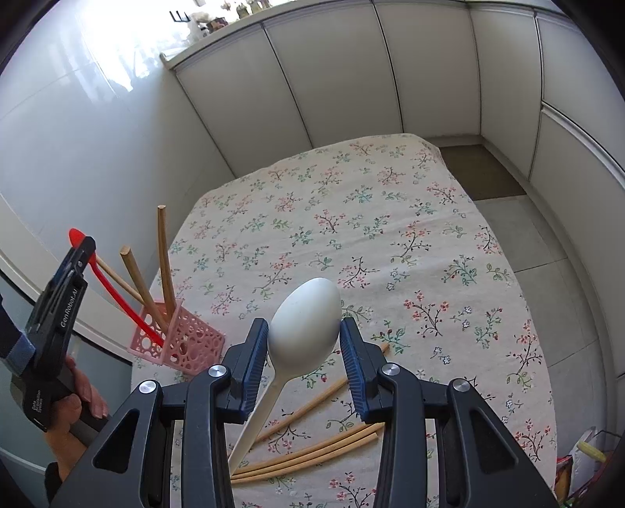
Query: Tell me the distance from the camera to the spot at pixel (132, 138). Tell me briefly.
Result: About 494 mm from the camera.
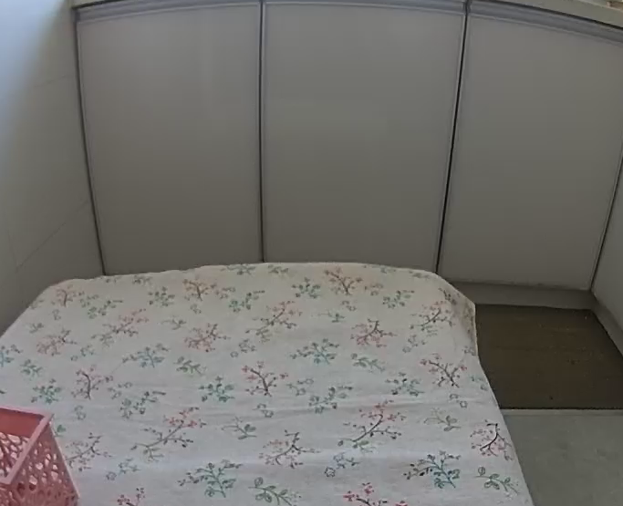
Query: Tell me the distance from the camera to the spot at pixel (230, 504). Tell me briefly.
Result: About 436 mm from the camera.
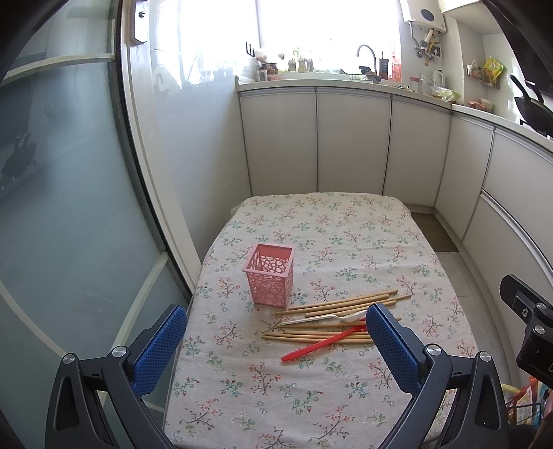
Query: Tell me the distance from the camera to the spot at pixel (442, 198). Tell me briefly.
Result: About 1051 mm from the camera.
